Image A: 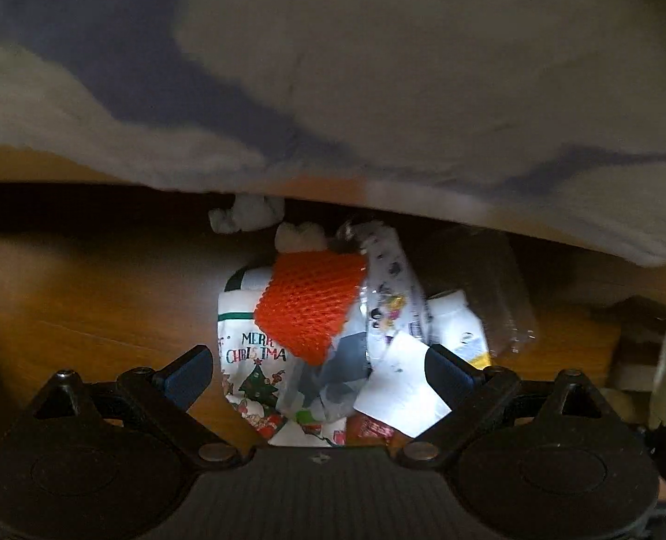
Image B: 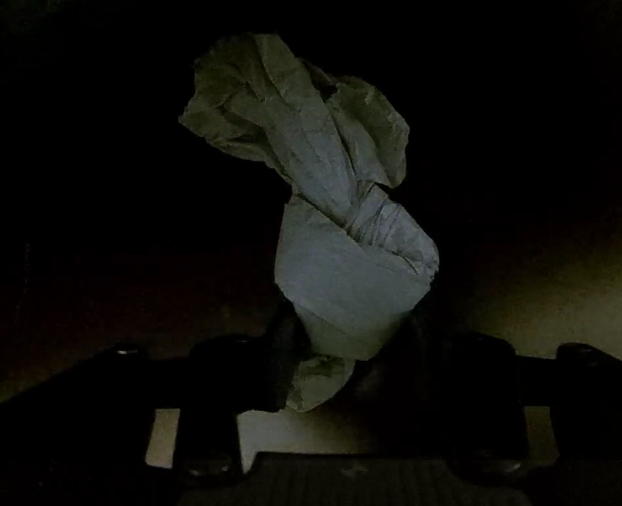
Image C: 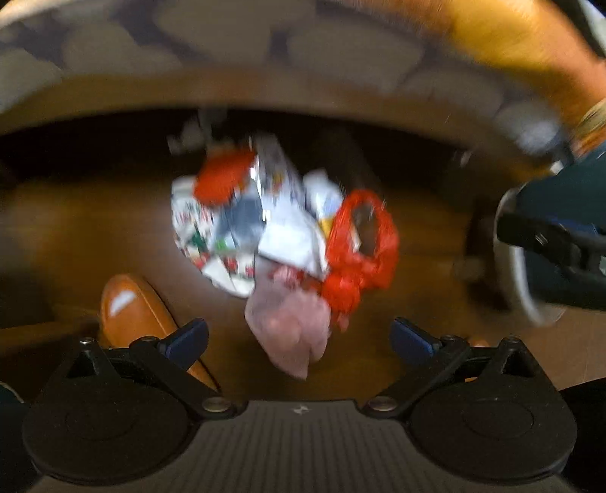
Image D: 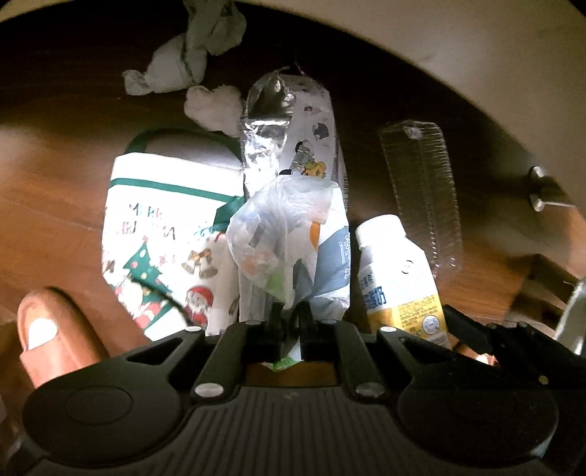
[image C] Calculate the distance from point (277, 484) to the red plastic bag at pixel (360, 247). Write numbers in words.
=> Thirty-eight centimetres.
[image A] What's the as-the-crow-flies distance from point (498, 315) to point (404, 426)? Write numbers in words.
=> Sixteen centimetres.
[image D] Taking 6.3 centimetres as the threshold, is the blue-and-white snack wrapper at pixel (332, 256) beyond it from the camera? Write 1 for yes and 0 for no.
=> 1
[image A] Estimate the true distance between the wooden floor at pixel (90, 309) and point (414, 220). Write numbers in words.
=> Thirty-seven centimetres.
